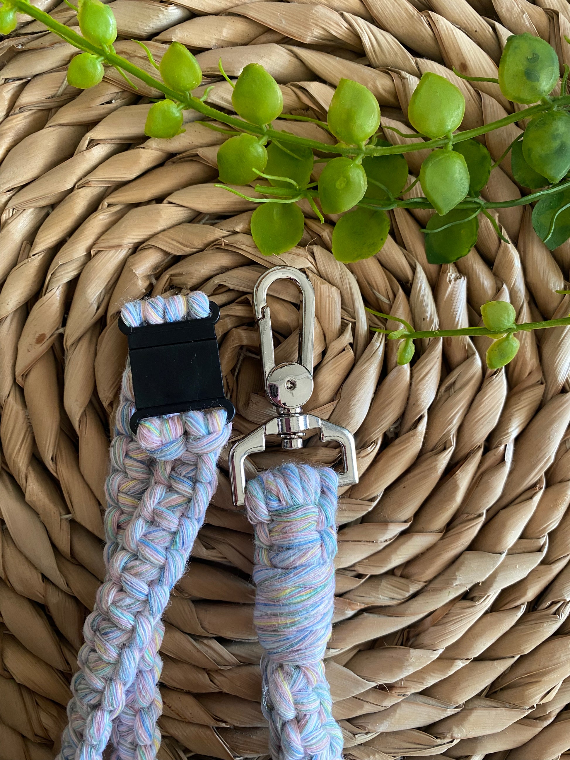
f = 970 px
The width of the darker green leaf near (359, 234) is 0.5 inches.
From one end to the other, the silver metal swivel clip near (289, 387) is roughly 2.0 inches.
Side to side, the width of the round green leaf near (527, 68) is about 0.4 inches.
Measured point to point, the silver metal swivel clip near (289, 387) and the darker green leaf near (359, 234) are 1.4 inches apart.
